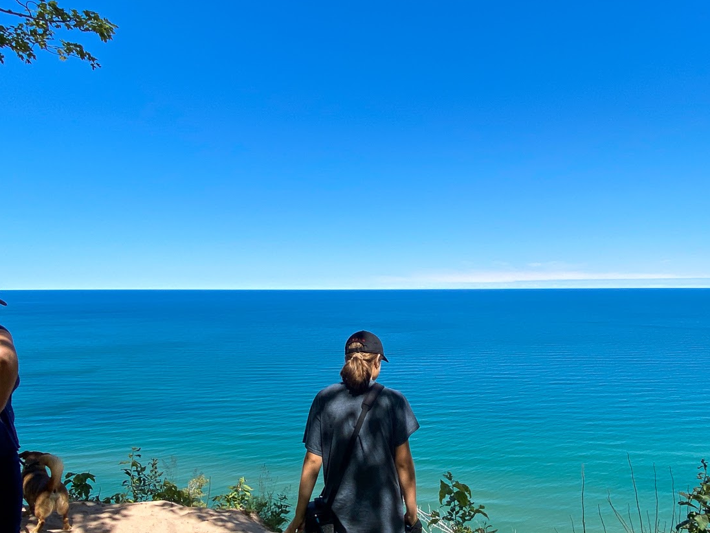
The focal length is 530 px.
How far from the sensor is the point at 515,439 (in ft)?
66.8

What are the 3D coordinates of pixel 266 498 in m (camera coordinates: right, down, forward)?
(-1.61, 4.29, 9.17)

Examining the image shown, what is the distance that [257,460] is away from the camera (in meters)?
17.7

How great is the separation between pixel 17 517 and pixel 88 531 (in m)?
2.31

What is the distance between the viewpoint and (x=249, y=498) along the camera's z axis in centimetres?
793

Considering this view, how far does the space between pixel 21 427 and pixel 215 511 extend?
21235 mm

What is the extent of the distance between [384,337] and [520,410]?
4296 centimetres

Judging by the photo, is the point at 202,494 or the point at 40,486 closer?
the point at 40,486

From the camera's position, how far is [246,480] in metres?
14.8

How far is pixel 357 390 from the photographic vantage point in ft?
9.90

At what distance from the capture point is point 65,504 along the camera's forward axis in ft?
17.5

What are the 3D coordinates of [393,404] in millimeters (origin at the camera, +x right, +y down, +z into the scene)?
(232, 838, 3028)

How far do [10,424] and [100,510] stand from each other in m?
3.07

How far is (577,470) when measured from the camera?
16504 millimetres

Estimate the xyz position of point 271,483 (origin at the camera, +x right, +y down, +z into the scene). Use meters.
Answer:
(-2.48, 6.59, 15.08)

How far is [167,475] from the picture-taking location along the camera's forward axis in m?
15.4

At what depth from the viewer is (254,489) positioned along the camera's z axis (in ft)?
46.3

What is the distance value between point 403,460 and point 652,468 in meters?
17.8

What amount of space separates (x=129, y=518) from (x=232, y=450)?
14.1m
